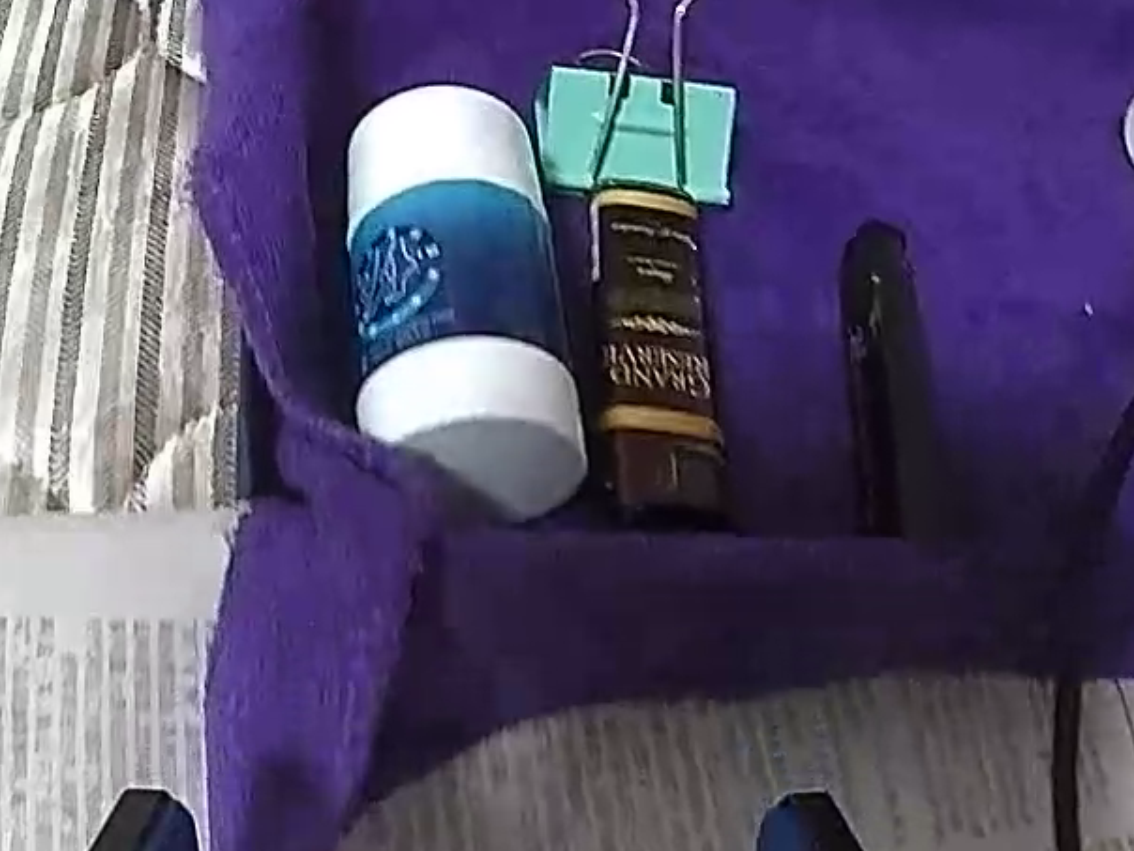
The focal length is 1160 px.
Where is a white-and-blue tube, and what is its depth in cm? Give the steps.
Location: (460, 297)
Endpoints: (352, 324), (557, 289)
Apparent size = sqrt((557 - 352)**2 + (324 - 289)**2) = 208 px
Physical size ~ 3.4 cm
Distance from the camera = focal length * physical size / apparent size = 1160 * 3.4 / 208 = 19.0 cm
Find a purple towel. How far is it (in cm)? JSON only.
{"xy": [873, 62], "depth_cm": 28.3}
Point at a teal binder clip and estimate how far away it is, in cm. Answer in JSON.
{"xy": [643, 128], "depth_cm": 23.4}
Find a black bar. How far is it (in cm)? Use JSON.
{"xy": [892, 382], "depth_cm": 20.4}
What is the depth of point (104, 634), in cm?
18.1
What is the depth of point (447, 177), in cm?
19.0
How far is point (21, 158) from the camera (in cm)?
23.3
